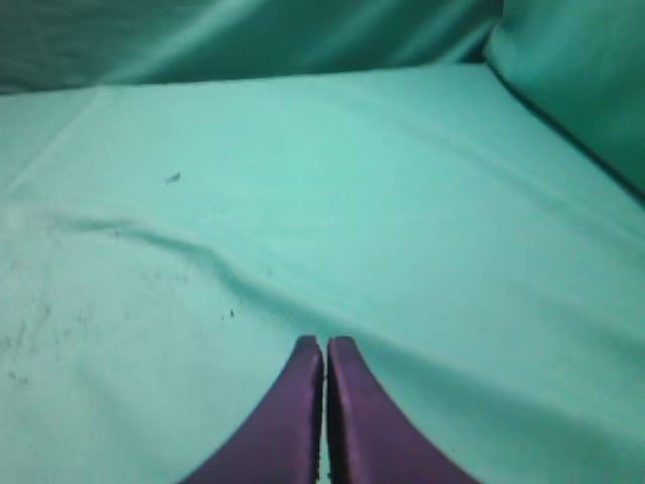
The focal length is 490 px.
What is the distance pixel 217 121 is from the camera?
563 millimetres

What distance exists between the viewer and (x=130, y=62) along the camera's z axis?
2.269ft

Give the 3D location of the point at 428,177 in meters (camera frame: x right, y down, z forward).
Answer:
(0.093, -0.041, 0.442)

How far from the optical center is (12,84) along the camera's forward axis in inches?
27.17

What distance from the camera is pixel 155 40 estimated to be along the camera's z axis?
2.225ft

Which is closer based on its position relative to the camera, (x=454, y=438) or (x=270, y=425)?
(x=270, y=425)

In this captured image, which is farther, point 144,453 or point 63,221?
point 63,221

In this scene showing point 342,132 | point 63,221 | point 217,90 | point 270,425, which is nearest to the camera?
point 270,425

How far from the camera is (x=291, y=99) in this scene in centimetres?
60.8

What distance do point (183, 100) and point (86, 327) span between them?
385mm

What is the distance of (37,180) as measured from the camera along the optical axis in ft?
1.54

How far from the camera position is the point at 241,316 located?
308mm

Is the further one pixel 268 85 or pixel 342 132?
pixel 268 85

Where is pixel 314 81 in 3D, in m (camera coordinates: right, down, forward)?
(-0.013, -0.187, 0.650)

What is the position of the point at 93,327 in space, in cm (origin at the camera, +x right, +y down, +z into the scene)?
(-14.2, 6.4, 30.7)

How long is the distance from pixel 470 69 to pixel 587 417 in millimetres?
504

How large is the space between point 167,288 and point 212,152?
0.20 metres

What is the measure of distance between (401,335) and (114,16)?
1.948 ft

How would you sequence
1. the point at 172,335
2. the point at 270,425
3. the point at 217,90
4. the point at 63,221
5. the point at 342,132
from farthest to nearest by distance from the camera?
the point at 217,90 → the point at 342,132 → the point at 63,221 → the point at 172,335 → the point at 270,425

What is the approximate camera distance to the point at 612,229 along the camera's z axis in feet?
1.20

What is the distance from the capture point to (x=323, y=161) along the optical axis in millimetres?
477

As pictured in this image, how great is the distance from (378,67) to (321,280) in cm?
48.8

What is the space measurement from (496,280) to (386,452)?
0.916ft
